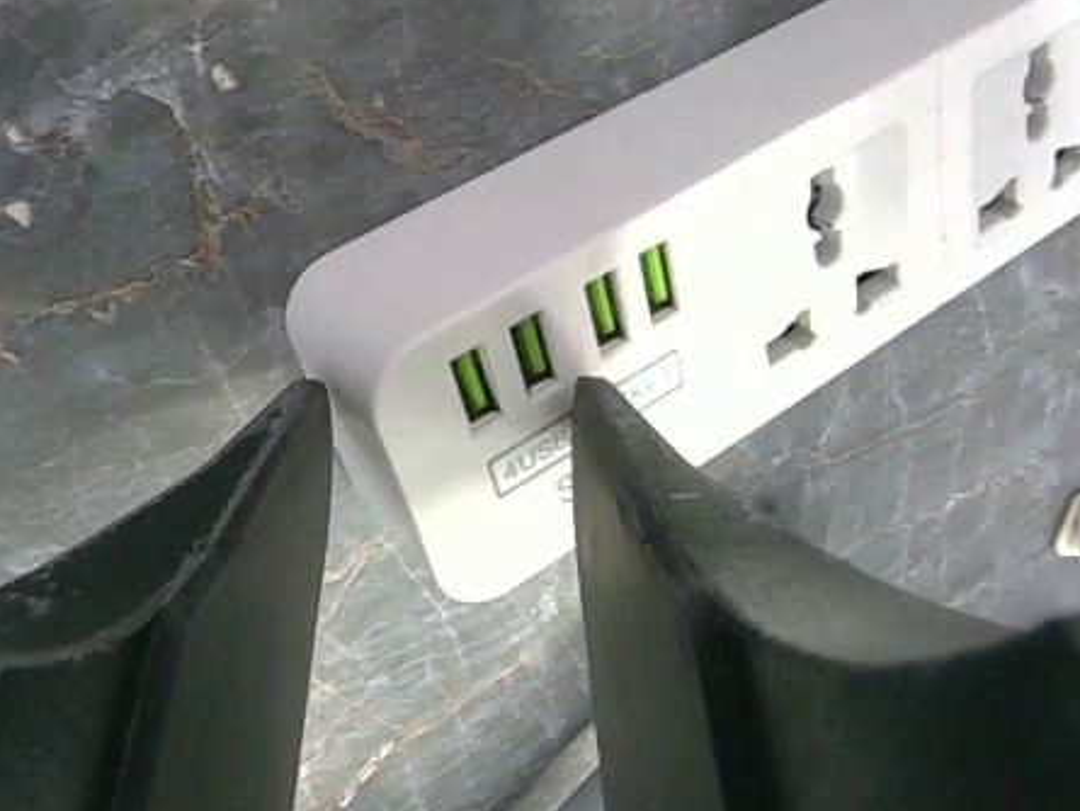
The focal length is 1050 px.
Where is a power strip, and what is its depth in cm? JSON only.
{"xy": [717, 241], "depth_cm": 15.2}
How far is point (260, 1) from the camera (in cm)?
13.9
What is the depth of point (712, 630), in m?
0.069
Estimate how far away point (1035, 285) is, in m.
0.254
